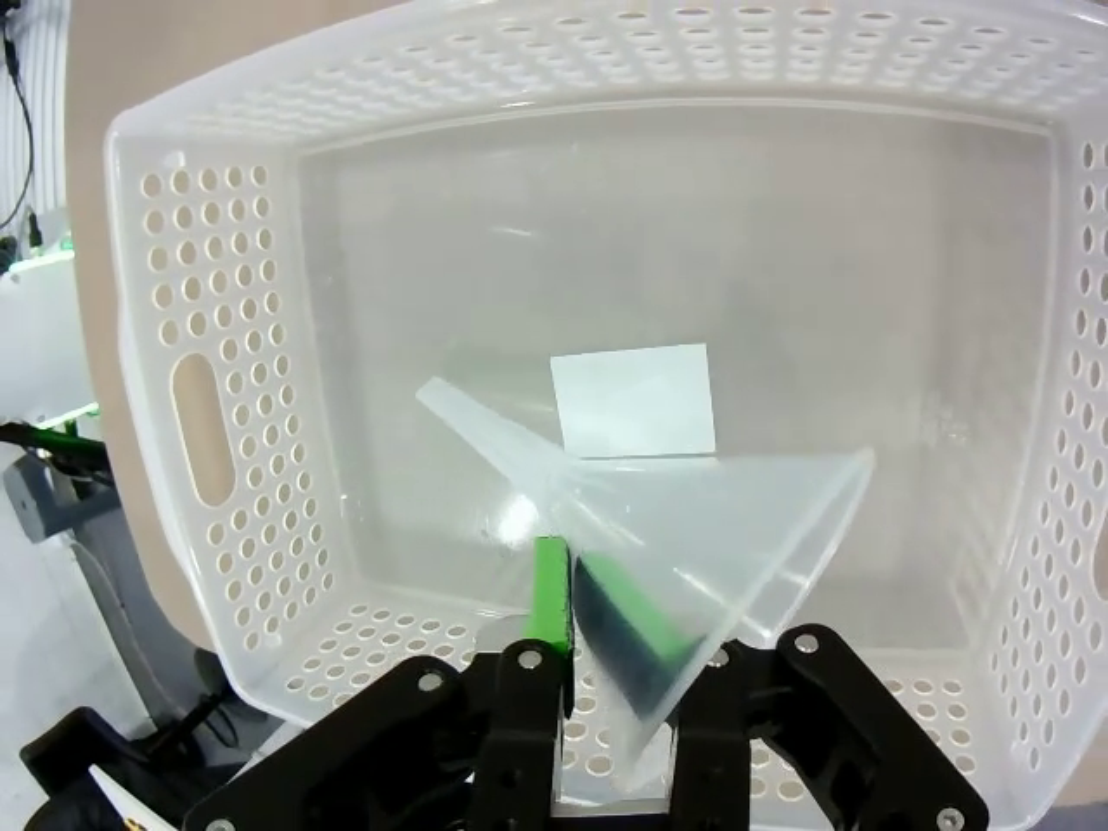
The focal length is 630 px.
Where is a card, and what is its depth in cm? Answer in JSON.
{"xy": [636, 399], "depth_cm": 19.4}
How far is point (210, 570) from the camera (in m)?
0.193
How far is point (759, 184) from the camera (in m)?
0.161
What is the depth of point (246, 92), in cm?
13.1
